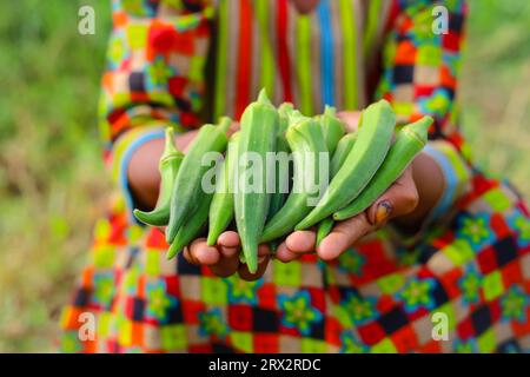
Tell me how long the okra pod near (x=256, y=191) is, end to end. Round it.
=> Around 12 cm
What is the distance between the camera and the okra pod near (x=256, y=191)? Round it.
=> Around 92 cm
